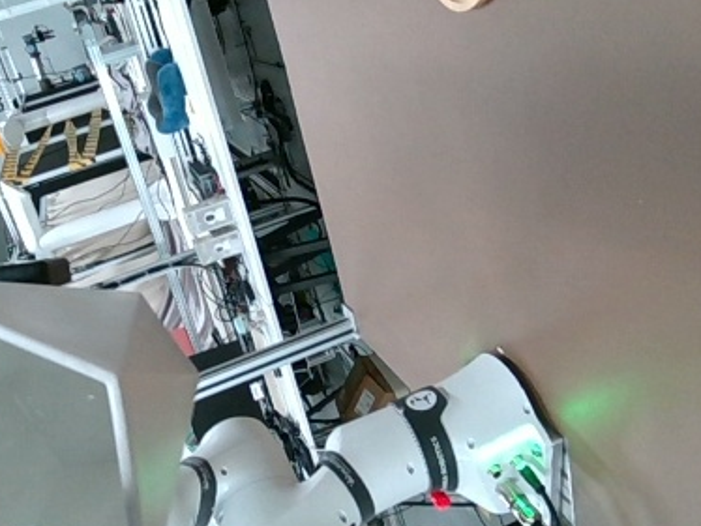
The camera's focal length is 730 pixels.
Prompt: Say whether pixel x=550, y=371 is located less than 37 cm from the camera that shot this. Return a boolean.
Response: False

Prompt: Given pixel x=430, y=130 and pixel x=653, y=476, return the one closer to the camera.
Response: Pixel x=653, y=476

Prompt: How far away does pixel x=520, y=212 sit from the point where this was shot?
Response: 79.1 cm

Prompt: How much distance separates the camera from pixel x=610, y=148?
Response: 62.3 cm

